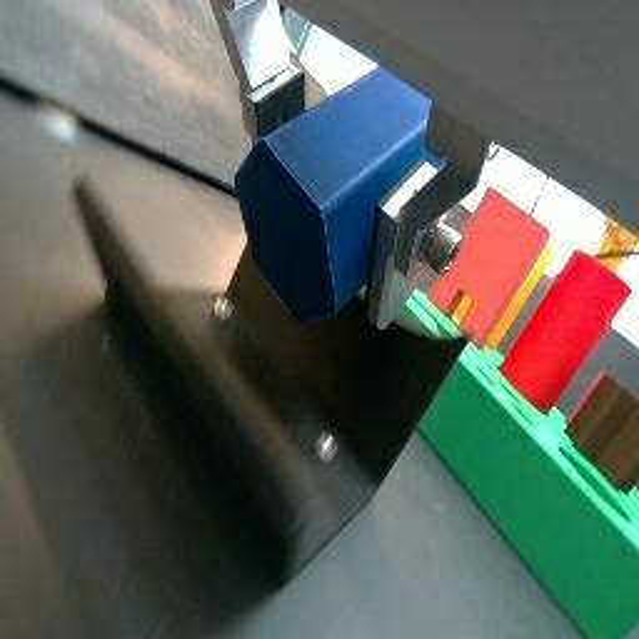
- Which one is farther, camera-wise: point (572, 520) or point (33, 607)?
A. point (33, 607) B. point (572, 520)
- B
- Need depth of point (415, 228) from the camera.
A. 21 cm B. 6 cm C. 11 cm D. 39 cm
- C
- I'd like the distance from the camera to point (395, 253).
A. 25 cm B. 12 cm
- B
- How do point (390, 597) and point (233, 595) compare, which is closer to the camera?
A. point (233, 595) B. point (390, 597)
- A
